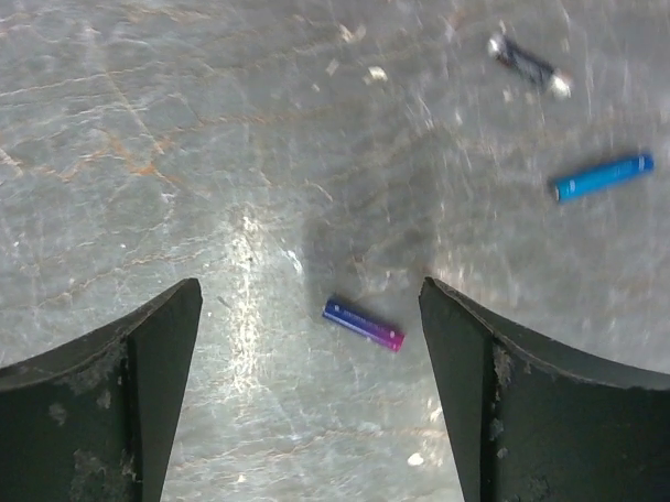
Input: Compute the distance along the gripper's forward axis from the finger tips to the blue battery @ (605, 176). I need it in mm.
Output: About 64 mm, forward only.
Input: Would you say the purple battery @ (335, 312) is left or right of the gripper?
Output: Right, no doubt.
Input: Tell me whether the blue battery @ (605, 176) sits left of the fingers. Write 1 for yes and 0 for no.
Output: 0
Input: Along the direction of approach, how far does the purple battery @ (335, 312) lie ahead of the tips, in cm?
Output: Close to 3.1 cm.
